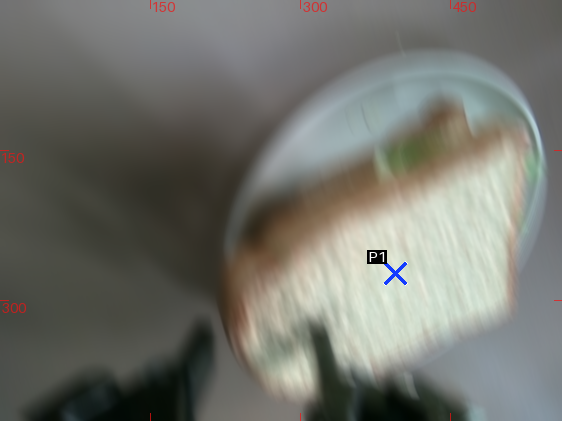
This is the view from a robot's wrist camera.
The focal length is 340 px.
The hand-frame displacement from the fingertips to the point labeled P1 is 60 mm to the right, 37 mm up and 11 mm back.
